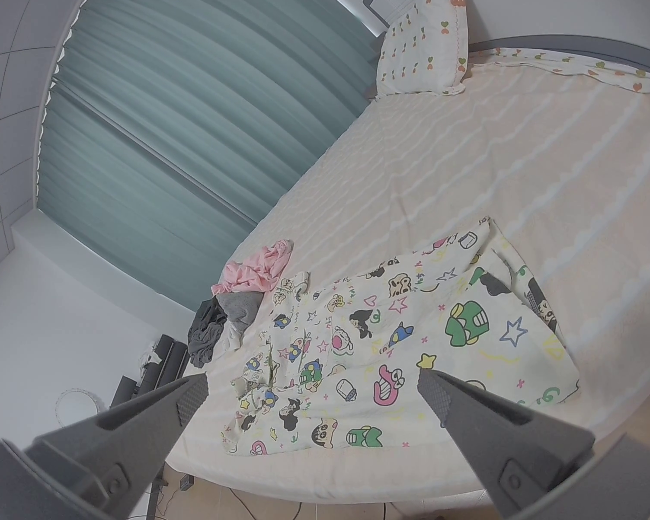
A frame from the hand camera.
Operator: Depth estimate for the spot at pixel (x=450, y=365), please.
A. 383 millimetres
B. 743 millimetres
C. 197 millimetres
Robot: C
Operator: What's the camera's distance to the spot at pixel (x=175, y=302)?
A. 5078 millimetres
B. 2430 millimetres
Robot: B
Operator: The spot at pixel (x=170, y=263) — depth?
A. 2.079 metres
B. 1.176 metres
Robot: A
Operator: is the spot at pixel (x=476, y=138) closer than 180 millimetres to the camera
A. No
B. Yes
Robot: A
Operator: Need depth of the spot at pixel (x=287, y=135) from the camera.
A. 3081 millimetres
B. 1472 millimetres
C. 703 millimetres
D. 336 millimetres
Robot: B
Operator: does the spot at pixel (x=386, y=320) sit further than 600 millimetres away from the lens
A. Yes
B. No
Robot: B
